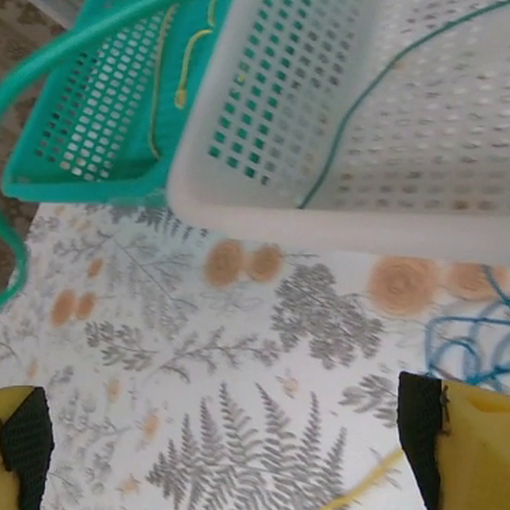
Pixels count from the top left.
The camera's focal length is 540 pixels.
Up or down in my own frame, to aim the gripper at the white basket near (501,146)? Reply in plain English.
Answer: It's down.
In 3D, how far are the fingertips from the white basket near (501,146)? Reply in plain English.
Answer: It measures 264 mm.
